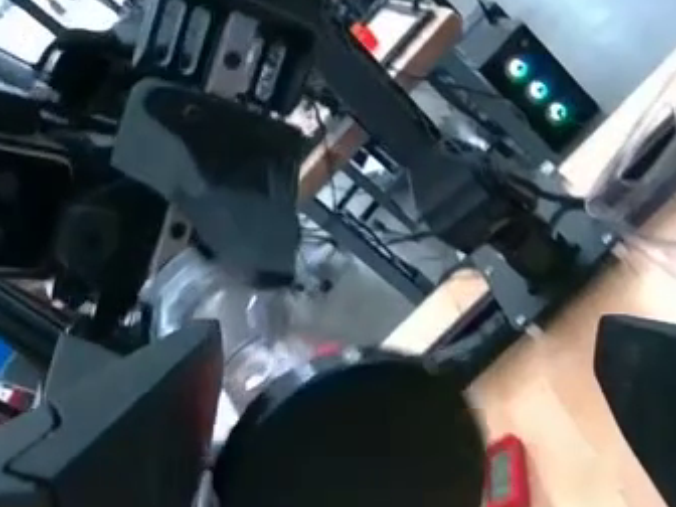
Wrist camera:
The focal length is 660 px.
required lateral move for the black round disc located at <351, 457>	Left
